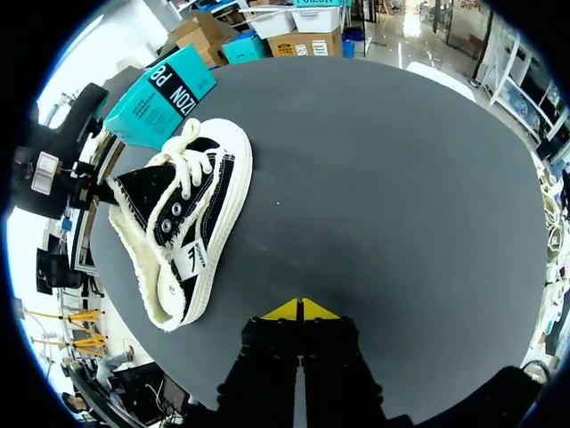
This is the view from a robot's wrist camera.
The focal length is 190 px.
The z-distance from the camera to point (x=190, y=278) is 15.3 cm.
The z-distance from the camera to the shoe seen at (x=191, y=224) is 15.5 cm.
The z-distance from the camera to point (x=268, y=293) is 18.4 cm.
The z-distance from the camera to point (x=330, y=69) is 27.1 cm.
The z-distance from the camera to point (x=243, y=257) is 20.0 cm.
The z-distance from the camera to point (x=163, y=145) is 30.6 cm.
